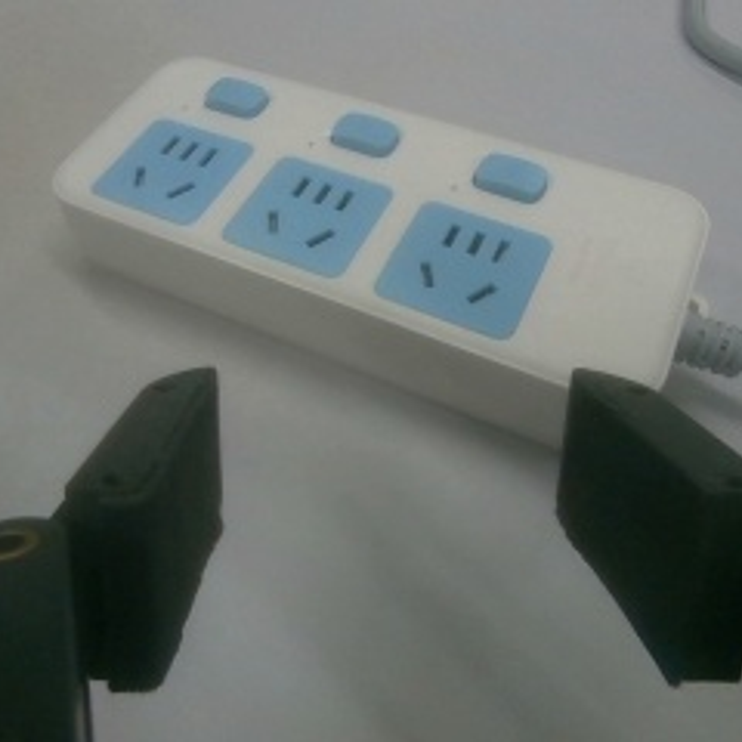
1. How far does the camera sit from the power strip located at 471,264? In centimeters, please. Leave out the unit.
16.1
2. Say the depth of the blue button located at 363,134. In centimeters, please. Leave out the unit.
18.5
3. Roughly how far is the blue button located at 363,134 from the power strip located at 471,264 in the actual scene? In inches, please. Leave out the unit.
2.1
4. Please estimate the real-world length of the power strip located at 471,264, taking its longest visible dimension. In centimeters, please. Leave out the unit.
16.4
